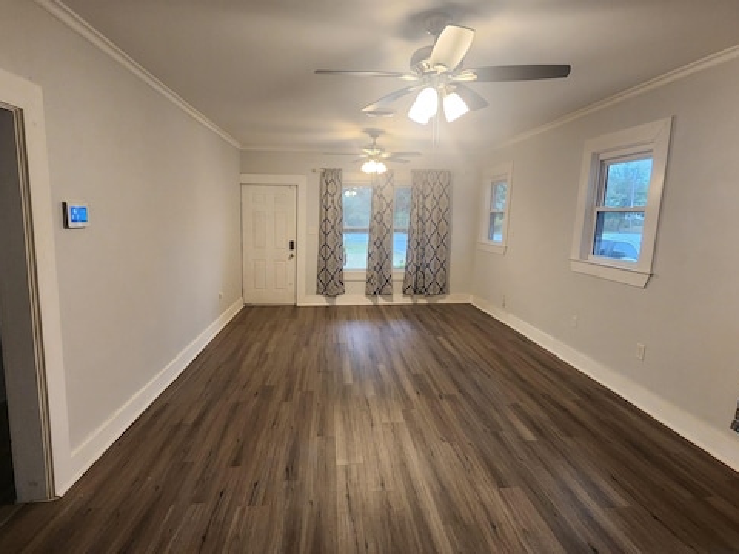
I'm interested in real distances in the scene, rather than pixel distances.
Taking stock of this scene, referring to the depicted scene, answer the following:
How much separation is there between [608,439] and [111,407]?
10.5 feet

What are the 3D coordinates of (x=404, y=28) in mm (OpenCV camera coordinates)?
(181, -1316, 2060)

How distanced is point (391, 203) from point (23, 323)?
16.1 ft

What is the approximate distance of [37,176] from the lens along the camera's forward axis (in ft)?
5.72

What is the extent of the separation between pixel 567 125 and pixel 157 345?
4.28m

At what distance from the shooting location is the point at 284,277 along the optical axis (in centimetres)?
608

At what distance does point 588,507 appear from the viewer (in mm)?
1962

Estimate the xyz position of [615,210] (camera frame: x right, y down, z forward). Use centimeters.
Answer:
(215, -59, 343)

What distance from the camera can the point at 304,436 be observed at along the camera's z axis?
8.27 ft

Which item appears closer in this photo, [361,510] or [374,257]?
[361,510]

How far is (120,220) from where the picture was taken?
2.47 metres

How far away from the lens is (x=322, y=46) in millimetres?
2298

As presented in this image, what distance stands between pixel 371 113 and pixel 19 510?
296cm

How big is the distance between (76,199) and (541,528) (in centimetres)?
283

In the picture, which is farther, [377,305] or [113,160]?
[377,305]

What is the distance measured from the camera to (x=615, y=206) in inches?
136

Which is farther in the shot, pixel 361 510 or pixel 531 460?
pixel 531 460

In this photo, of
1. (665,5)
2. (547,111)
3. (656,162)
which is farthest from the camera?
(547,111)

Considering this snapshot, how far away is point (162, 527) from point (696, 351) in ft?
10.7

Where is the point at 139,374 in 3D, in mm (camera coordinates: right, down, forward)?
(-1643, 697, 2757)

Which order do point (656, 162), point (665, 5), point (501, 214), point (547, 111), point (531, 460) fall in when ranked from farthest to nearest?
point (501, 214)
point (547, 111)
point (656, 162)
point (531, 460)
point (665, 5)

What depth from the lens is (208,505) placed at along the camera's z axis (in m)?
1.90

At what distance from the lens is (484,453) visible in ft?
7.83
